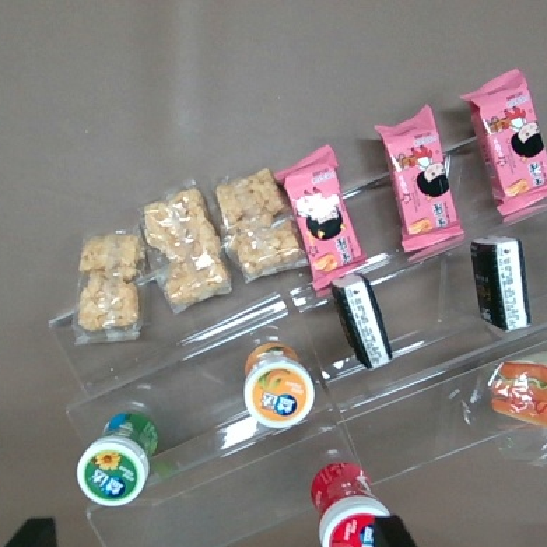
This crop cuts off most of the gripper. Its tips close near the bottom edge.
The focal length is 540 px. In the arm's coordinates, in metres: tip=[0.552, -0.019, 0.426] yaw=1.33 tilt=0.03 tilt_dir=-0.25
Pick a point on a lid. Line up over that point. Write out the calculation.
Lid: at (112, 469)
Where the gripper would land: (246, 322)
Offset right in the picture ≈ -0.108 m
Offset up in the picture ≈ -0.094 m
Picture right, in the arm's axes = (cos(yaw), sin(yaw)) = (cos(1.33), sin(1.33)) = (0.238, 0.971)
Picture up, in the arm's axes = (-sin(yaw), cos(yaw)) = (-0.971, 0.238)
Move = offset right × picture right + offset up × picture up = -0.108 × (0.238, 0.971) + (-0.094) × (-0.971, 0.238) = (0.066, -0.127) m
Target = tip + move = (0.552, -0.019) + (0.066, -0.127) = (0.618, -0.146) m
Length of the move = √(0.066² + (-0.127)²) = 0.143 m
Lined up before the move (within 0.02 m)? 0.143 ≥ 0.02, so no
